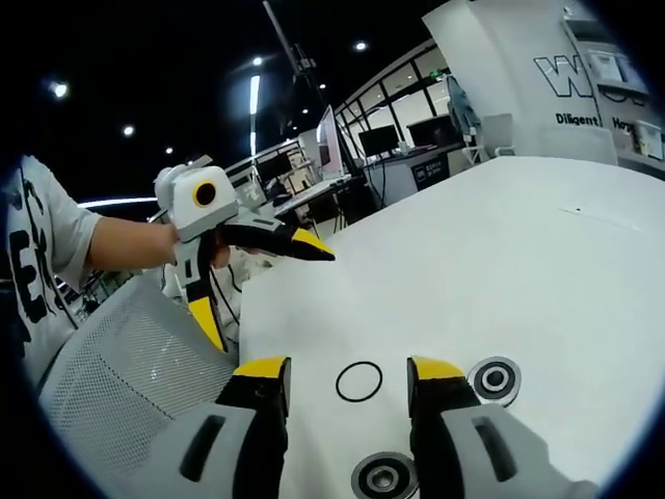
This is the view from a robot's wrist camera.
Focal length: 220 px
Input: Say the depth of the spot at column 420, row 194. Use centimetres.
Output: approx. 60.7 cm
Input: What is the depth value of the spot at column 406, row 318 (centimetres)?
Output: approx. 21.9 cm
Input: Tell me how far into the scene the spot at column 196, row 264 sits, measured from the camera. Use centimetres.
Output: approx. 17.3 cm
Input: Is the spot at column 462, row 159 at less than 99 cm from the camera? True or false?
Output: false
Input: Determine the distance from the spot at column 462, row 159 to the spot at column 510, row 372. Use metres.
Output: approx. 2.415 m
